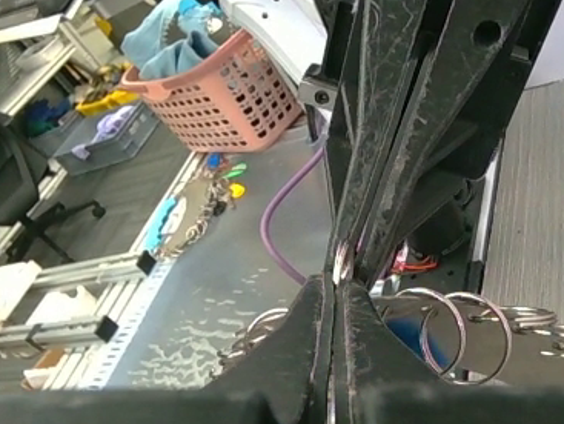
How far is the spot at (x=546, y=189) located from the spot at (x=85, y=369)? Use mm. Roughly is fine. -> 618 millimetres
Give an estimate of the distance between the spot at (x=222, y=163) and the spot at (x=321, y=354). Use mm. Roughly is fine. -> 946 millimetres
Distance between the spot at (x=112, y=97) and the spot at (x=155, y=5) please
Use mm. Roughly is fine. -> 3005 millimetres
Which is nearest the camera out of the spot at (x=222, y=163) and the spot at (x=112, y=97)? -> the spot at (x=222, y=163)
